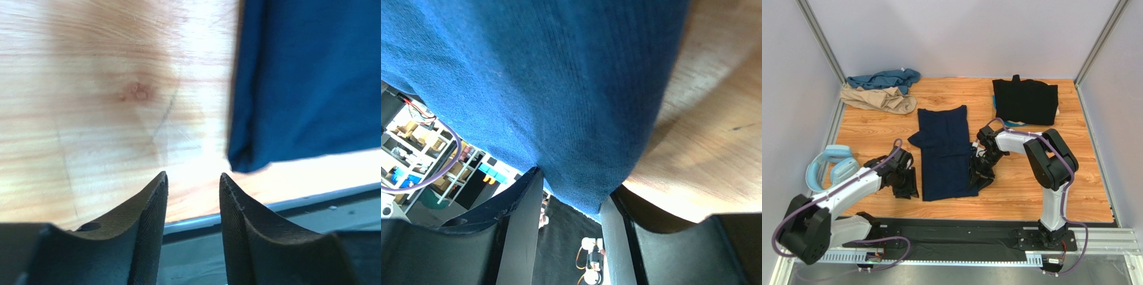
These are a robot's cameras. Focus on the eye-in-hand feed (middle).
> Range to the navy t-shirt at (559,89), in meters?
It's roughly 0.071m from the lens.
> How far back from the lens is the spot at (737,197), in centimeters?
It's 8.0cm away.
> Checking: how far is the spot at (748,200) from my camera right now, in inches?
About 3.0in.
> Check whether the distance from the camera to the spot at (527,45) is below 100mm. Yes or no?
yes
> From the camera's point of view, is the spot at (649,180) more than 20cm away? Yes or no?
no
